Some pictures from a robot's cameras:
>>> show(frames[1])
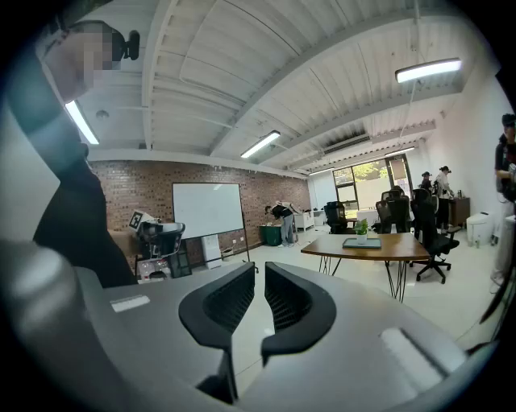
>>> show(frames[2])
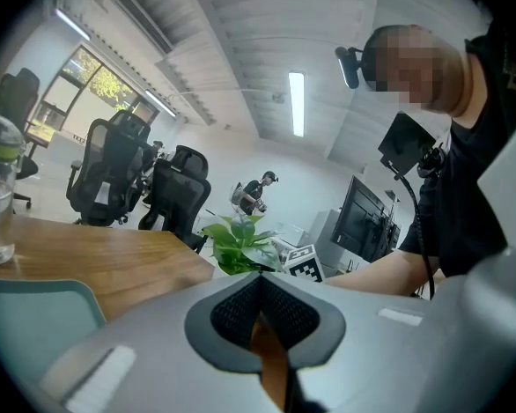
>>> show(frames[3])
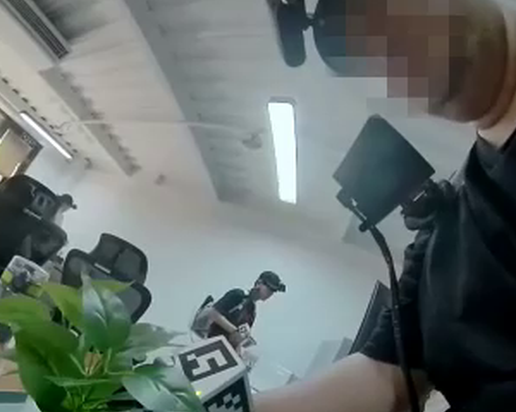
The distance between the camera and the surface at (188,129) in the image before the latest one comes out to 3.90 m.
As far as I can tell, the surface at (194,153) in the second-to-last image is 0.82 m from the camera.
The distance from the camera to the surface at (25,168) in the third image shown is 3.69 m.
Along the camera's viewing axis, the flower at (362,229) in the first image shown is 0.85 m out.
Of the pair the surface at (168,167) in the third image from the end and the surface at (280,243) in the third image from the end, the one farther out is the surface at (280,243) in the third image from the end.
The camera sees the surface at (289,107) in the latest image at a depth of 1.93 m.
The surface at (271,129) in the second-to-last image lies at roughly 2.97 m from the camera.
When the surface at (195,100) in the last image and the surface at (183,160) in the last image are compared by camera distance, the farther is the surface at (183,160) in the last image.
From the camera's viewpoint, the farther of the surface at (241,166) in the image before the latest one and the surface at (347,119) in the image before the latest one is the surface at (241,166) in the image before the latest one.
